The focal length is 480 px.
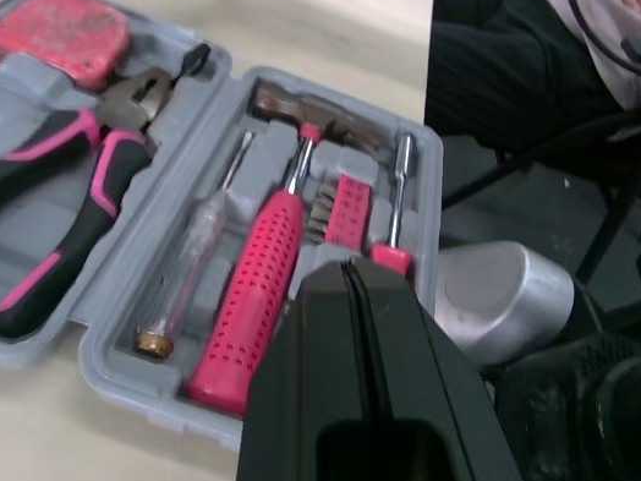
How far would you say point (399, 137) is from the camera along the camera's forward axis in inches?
10.62

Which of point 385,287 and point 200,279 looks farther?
point 200,279

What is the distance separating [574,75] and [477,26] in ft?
0.628

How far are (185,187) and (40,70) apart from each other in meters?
0.093

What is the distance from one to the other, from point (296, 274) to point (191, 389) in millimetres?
61

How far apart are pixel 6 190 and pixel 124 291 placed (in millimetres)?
62

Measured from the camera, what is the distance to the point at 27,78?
0.691 ft

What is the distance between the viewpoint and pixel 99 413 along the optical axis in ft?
0.485

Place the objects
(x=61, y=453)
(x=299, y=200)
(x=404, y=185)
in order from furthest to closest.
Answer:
1. (x=404, y=185)
2. (x=299, y=200)
3. (x=61, y=453)

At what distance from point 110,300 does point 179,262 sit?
3.0 cm

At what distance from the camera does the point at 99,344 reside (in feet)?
0.491

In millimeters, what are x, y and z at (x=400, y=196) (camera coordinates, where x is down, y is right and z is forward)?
(-22, 40, 245)

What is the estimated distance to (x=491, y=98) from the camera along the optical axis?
33.69 inches

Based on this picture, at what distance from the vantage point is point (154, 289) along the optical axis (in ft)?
0.567

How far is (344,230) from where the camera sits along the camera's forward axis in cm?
21.5

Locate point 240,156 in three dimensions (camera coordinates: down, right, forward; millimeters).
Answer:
(-40, -38, 226)

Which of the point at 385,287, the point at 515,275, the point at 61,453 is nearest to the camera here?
the point at 385,287

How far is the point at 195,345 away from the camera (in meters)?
0.167

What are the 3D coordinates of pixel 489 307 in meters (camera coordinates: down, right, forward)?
(0.048, 0.120, 0.347)

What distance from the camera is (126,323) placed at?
16.0 cm

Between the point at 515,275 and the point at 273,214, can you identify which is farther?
the point at 515,275

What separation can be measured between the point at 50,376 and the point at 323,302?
0.118 m

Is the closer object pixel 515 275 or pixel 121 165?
pixel 121 165
